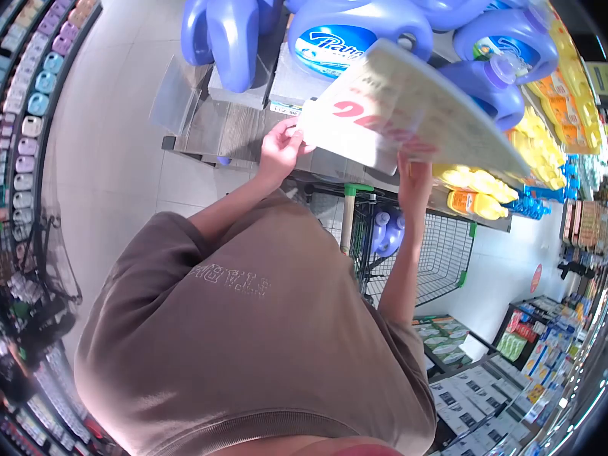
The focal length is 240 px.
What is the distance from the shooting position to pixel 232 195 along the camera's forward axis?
35.6 cm

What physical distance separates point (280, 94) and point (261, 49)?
0.187 meters

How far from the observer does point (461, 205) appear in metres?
0.672

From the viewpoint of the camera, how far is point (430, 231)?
1.193m

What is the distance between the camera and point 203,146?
1.876 feet

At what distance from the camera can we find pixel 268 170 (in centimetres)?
35.9

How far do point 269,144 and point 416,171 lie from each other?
10.13 inches

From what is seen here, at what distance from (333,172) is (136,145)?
1.210m

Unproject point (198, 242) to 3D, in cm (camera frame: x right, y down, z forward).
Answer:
(-17.1, 2.4, 35.6)

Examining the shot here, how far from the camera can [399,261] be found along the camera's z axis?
1.362 ft

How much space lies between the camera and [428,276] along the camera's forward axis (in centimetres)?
112.6

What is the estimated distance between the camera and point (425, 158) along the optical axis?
0.357m

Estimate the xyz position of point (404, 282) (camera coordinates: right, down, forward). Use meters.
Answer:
(0.189, 0.103, 0.405)

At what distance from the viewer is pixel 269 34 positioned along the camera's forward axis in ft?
1.407

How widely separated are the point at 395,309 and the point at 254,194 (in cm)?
33.2

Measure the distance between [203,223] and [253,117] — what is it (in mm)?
381

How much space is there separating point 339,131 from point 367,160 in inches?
3.09

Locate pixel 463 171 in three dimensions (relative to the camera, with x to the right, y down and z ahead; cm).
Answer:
(43.8, -15.1, 52.1)
